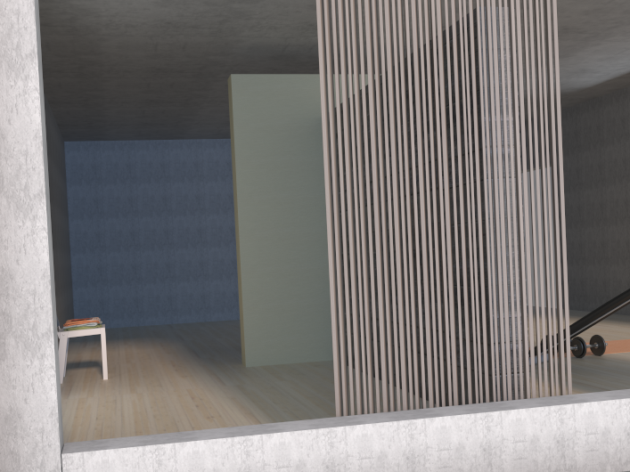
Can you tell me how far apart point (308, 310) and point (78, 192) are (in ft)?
19.3

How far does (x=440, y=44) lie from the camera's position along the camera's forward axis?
3452 millimetres

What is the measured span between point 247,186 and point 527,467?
160 inches

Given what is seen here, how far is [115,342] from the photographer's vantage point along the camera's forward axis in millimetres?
9394

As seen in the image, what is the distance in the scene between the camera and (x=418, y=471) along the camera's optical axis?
314cm

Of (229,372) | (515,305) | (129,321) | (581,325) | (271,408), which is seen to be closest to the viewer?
(515,305)

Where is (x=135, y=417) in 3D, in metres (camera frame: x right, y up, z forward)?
(-1.10, -1.11, 4.75)

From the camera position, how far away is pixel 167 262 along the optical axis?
1180 cm

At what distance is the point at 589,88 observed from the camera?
31.8ft

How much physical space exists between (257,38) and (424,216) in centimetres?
375

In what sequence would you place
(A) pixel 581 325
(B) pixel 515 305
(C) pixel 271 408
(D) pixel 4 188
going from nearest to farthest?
(D) pixel 4 188, (B) pixel 515 305, (C) pixel 271 408, (A) pixel 581 325

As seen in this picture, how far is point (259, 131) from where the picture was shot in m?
6.85

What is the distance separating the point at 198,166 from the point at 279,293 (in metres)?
5.54

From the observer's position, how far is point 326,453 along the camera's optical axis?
3.05 metres

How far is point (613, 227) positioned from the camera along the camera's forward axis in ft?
33.0

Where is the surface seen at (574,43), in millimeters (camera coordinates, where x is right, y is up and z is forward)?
(2383, 1769, 7462)

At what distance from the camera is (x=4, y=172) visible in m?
2.79

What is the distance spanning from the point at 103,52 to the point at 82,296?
5.50 meters

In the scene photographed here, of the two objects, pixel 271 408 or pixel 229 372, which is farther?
pixel 229 372

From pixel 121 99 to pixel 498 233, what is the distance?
625 centimetres

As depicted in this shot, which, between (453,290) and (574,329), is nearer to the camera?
(453,290)

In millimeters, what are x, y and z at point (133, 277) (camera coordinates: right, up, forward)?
(-2705, -616, 11658)

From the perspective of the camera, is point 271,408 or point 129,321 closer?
point 271,408
